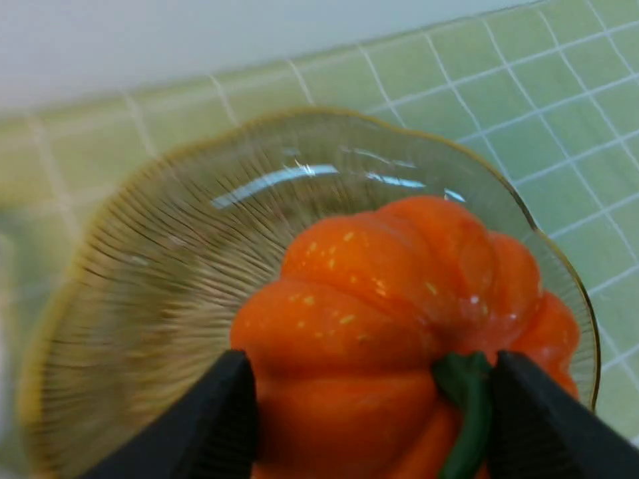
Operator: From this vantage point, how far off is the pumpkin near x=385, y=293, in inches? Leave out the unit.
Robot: 4.5
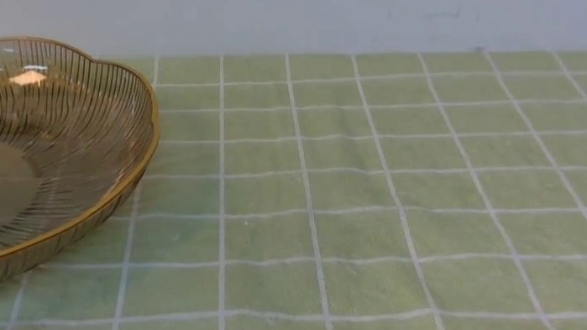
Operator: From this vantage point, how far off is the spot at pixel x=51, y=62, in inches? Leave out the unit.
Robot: 19.0
